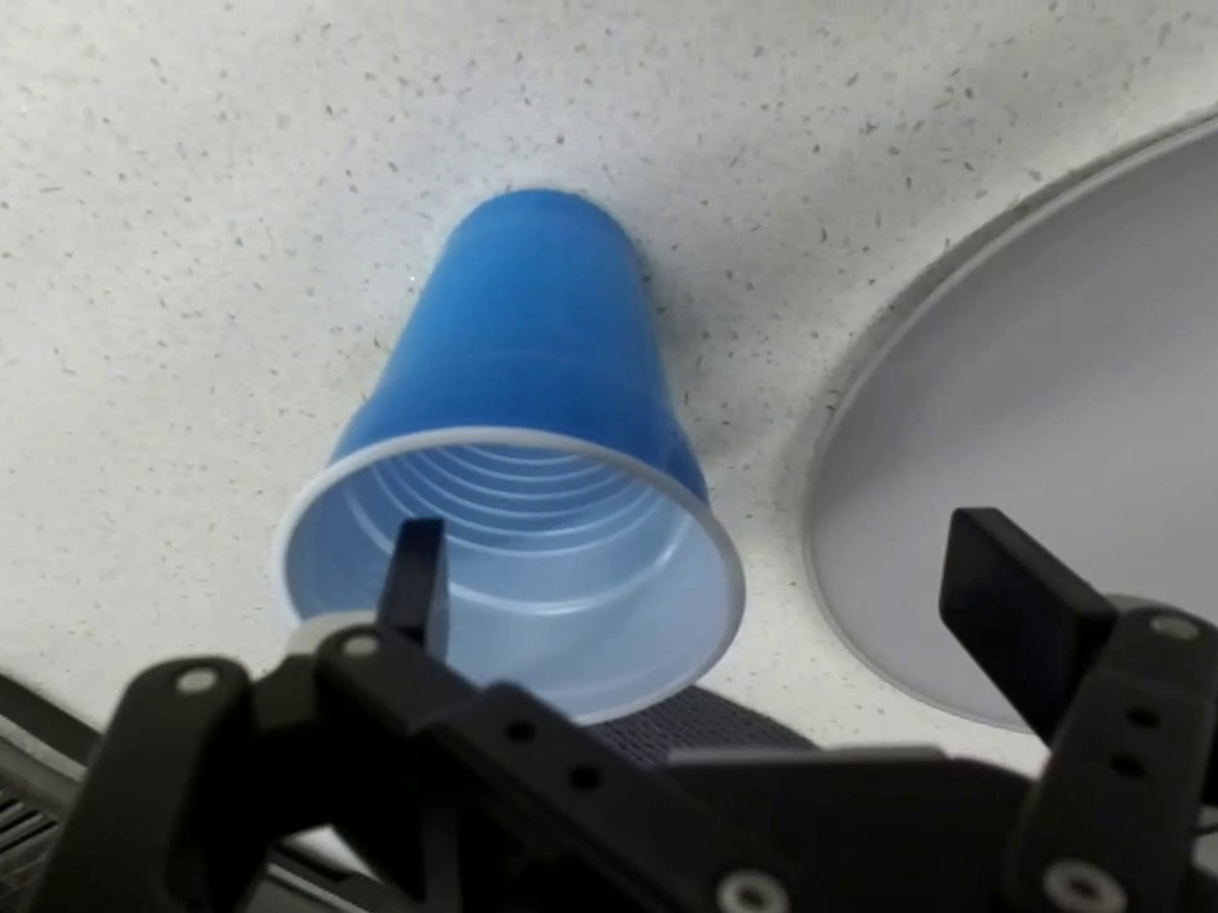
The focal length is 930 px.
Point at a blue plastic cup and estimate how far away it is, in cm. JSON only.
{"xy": [517, 439], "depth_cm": 15.2}
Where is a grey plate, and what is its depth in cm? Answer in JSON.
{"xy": [1091, 391], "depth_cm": 27.6}
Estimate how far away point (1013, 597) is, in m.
0.14
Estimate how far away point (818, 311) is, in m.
0.27
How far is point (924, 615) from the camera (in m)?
0.34
